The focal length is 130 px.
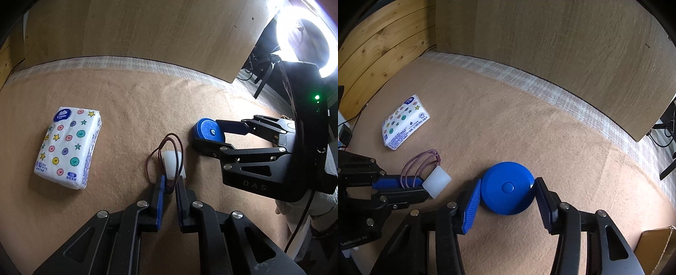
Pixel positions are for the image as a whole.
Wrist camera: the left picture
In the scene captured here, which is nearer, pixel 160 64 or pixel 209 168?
pixel 209 168

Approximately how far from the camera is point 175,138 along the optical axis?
0.161 m

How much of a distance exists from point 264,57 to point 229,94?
0.895ft

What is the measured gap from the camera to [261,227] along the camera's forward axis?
0.146 meters

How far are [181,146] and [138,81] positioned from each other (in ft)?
0.402

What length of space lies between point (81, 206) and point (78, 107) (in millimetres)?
118

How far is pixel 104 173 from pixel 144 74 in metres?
0.172

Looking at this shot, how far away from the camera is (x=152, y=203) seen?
0.263 feet

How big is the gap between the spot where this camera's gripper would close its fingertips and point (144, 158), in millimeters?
33

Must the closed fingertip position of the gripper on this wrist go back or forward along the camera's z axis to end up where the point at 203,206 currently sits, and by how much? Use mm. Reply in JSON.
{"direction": "back", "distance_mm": 55}

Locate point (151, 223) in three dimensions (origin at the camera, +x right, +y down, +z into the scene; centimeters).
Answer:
(-1.0, 4.6, 6.5)

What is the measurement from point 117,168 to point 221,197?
12.8cm

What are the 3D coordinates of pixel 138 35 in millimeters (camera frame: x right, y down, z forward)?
(-57, -205, 179)

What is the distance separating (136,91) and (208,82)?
174 millimetres

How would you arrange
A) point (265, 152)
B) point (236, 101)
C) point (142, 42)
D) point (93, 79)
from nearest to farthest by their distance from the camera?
point (265, 152) < point (93, 79) < point (142, 42) < point (236, 101)

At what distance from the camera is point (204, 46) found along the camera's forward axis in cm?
22.0

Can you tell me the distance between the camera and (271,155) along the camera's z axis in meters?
0.094

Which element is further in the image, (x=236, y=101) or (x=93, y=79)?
(x=236, y=101)

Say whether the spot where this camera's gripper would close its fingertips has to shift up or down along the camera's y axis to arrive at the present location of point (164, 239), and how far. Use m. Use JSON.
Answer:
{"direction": "down", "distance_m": 0.061}

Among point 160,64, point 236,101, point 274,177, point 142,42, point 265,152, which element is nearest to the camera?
point 274,177

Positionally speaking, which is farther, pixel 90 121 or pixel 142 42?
pixel 142 42

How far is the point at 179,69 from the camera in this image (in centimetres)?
24.8

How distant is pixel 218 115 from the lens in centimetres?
21.4

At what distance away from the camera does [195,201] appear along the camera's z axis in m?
0.081

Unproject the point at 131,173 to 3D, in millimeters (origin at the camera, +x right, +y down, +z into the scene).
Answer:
(-38, 29, 125)

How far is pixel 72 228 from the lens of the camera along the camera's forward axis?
0.256 feet

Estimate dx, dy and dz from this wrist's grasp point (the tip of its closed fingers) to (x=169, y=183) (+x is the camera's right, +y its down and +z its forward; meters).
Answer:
(0.001, 0.004, -0.006)
